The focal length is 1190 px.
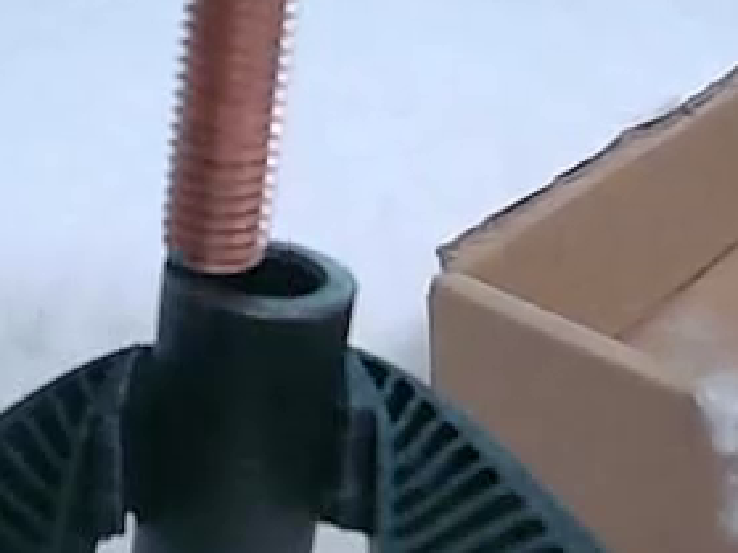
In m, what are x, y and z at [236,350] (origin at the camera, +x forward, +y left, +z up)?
(0.105, 0.012, -0.006)

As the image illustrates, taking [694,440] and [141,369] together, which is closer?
[141,369]

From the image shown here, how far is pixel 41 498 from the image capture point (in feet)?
0.323

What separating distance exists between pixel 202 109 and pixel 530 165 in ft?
0.699

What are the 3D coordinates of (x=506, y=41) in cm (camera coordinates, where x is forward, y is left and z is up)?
(37.9, -4.4, 7.5)

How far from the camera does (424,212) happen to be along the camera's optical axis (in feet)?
0.938

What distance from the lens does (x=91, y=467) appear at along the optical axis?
0.348 ft

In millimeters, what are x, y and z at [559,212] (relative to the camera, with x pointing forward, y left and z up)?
(205, -32, 11)

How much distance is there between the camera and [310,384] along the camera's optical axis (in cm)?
10.8

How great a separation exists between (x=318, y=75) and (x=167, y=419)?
0.261 m

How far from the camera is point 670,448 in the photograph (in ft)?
0.545

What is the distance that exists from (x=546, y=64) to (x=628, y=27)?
41mm

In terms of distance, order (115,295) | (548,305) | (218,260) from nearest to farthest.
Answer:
(218,260) → (548,305) → (115,295)

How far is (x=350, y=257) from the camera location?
268 mm

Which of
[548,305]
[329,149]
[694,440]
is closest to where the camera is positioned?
[694,440]

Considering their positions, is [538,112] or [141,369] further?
[538,112]

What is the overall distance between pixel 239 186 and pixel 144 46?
0.294 meters

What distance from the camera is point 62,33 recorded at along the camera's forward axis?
39.8cm

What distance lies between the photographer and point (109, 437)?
0.352ft

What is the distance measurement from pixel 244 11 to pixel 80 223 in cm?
19.8

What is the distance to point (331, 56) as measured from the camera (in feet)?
1.223

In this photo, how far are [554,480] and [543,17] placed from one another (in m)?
0.245

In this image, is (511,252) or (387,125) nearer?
(511,252)
